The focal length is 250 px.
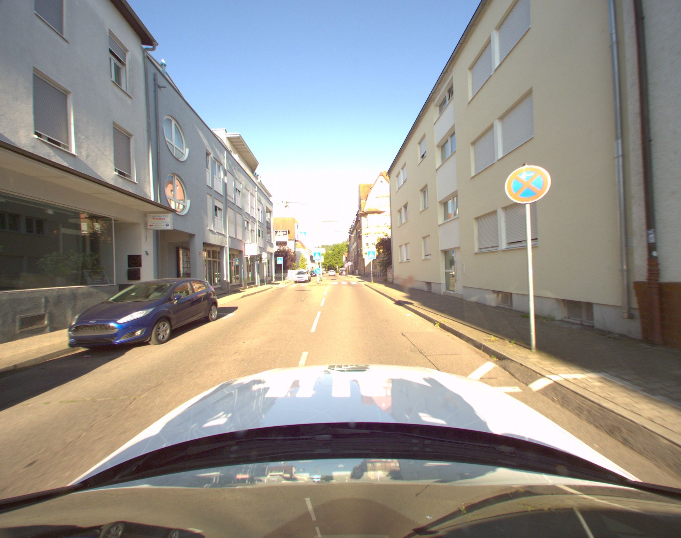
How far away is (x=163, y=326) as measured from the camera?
19.6ft

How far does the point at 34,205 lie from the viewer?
7.04 metres

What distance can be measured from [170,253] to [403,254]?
1504 cm

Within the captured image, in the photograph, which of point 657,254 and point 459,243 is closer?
point 657,254

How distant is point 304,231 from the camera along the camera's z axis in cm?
3087

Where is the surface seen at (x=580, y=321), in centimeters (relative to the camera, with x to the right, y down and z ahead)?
(519, 119, 563)

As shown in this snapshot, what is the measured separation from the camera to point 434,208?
12953mm

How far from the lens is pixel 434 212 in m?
13.0

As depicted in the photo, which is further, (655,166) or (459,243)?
(459,243)

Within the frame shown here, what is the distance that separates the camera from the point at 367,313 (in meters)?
8.57

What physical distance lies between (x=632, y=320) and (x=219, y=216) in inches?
796

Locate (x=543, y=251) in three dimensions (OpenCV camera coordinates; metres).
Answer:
(4.92, -0.40, 6.33)

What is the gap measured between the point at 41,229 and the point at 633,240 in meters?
17.3

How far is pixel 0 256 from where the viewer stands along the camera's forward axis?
19.2 ft

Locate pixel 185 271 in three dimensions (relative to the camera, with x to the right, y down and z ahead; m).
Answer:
(-10.11, 0.27, 16.16)

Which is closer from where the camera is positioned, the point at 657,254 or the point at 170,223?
the point at 657,254

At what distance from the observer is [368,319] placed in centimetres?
752

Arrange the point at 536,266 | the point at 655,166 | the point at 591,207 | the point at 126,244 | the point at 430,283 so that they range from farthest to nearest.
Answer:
the point at 430,283, the point at 126,244, the point at 536,266, the point at 591,207, the point at 655,166

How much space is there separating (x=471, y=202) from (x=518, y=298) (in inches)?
155

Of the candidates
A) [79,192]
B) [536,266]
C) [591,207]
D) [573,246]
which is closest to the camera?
[591,207]

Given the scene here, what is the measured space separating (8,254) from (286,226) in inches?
2510

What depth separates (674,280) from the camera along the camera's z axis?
12.5ft

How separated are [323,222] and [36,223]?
1830cm
